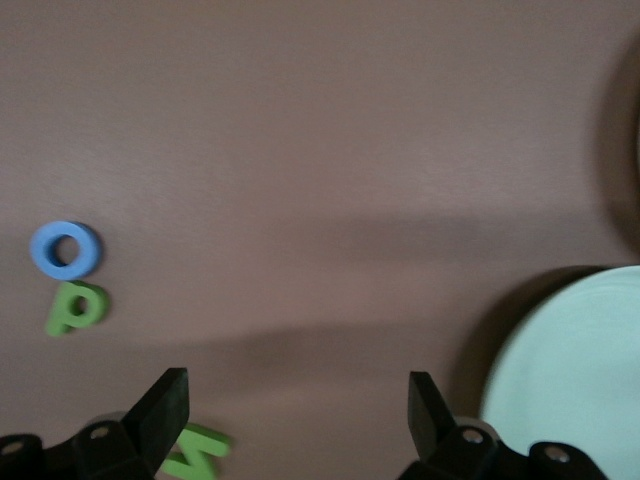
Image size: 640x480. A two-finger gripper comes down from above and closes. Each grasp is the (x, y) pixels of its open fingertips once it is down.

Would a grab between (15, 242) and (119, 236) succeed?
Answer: Yes

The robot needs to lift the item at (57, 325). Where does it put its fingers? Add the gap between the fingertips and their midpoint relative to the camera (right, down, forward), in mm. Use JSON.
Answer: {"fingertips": [[64, 205], [83, 348]], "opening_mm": 83, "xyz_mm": [-142, 19, 219]}

